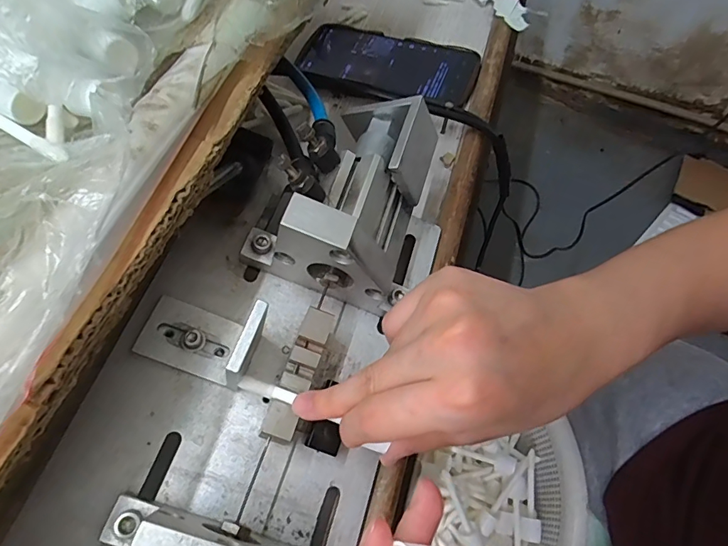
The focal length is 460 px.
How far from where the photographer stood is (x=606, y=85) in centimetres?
132.7

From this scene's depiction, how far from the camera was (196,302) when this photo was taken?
0.876 ft

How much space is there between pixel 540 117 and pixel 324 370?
135.9 cm

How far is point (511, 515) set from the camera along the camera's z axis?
0.442 m

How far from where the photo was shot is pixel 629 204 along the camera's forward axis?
1.230 metres

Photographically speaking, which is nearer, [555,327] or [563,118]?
[555,327]

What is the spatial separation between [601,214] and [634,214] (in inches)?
3.41

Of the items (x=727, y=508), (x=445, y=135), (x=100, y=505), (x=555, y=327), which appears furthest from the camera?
(x=445, y=135)

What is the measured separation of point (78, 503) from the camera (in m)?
0.218

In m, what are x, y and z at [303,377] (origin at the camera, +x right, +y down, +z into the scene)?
(-0.032, 0.055, 0.239)

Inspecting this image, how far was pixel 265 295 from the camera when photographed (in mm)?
281

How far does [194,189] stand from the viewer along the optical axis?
21.0 cm

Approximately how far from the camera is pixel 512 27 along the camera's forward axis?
0.461 metres

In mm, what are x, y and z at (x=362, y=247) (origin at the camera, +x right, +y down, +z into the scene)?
(-1, -14, 243)

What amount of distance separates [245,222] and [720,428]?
38.0cm

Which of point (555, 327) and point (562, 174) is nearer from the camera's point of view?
point (555, 327)

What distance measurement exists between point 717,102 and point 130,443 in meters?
1.487

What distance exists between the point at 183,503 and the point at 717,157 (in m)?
1.545

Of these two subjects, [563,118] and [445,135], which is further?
[563,118]

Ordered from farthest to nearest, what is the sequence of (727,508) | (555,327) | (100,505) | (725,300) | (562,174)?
1. (562,174)
2. (727,508)
3. (725,300)
4. (100,505)
5. (555,327)

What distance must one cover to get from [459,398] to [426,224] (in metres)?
0.186

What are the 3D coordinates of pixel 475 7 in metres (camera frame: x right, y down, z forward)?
(0.118, -0.282, 0.482)

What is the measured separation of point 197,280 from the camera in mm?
273
